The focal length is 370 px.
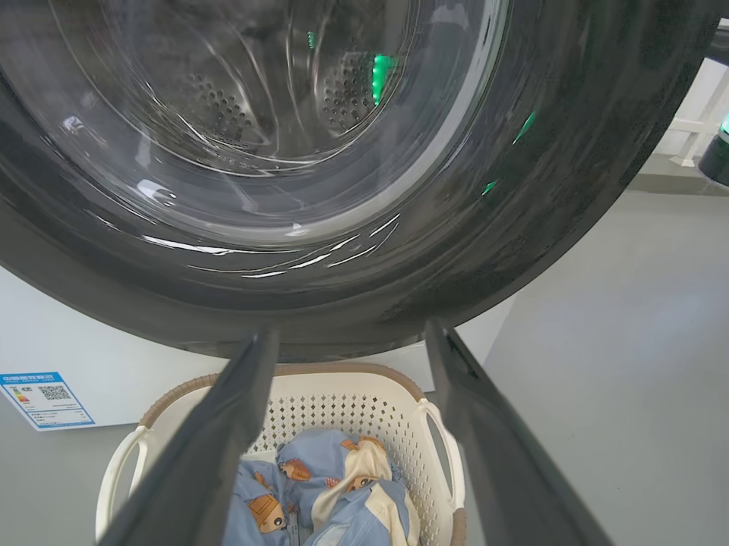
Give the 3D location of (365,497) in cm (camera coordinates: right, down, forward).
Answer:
(0.2, 20.3, 33.9)

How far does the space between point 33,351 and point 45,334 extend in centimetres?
3.0

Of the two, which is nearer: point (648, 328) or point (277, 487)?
point (277, 487)

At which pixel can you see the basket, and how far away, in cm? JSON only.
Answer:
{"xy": [332, 409], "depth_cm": 44.4}

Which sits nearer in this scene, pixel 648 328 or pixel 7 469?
pixel 7 469

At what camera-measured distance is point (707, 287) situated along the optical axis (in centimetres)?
85.8

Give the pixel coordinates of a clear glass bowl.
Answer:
(241, 90)

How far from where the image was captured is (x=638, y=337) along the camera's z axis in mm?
705

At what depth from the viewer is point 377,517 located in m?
0.32

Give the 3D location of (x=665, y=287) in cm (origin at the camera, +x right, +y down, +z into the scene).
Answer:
(69.6, 3.5, 84.9)

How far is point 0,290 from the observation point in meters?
0.30

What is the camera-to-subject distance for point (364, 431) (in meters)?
0.45

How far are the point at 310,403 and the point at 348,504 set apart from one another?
0.405 feet

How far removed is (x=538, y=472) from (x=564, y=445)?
0.55 metres

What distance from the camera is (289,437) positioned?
45.6 cm

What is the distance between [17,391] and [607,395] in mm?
784

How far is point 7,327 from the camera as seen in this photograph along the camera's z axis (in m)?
0.33

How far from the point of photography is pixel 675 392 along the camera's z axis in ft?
1.99

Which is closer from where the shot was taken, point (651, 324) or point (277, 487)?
point (277, 487)
